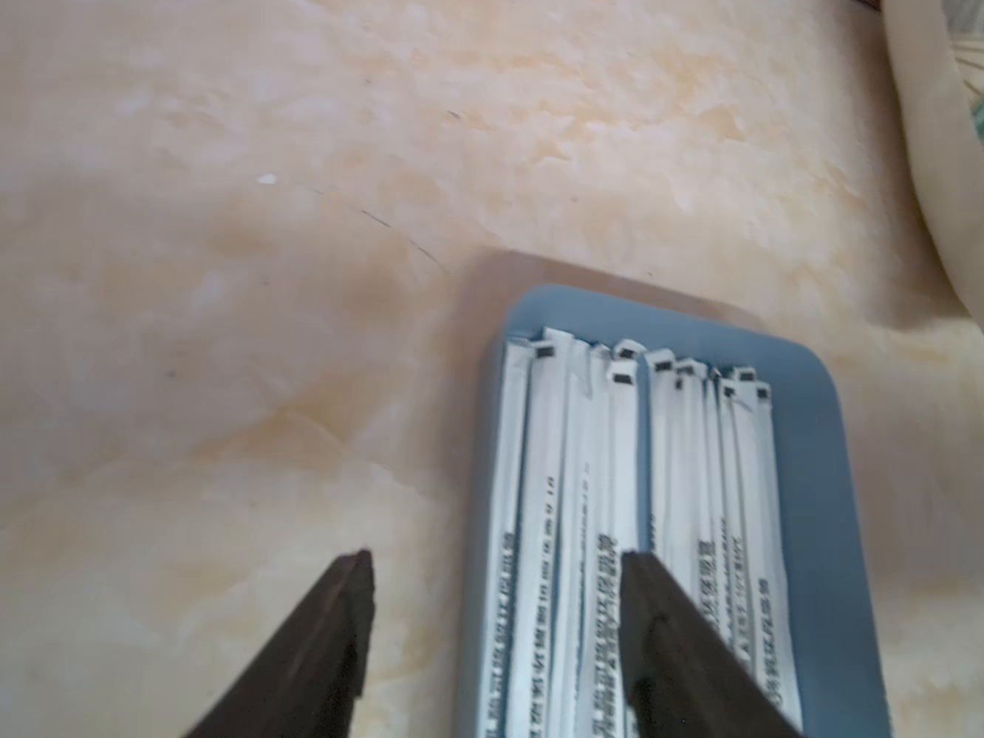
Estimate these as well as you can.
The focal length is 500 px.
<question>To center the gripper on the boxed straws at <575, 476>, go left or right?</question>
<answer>right</answer>
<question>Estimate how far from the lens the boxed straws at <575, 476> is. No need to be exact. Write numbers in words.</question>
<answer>twenty-two centimetres</answer>
